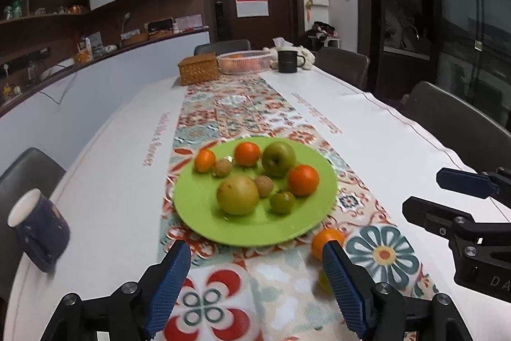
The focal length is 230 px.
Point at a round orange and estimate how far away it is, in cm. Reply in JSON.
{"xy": [302, 178], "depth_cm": 27.2}
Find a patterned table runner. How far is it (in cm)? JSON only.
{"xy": [253, 336], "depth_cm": 16.8}
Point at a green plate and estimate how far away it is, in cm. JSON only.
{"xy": [198, 210], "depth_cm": 27.3}
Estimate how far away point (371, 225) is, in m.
0.251
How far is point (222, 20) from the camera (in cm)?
186.0
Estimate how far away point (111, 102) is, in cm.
146.4
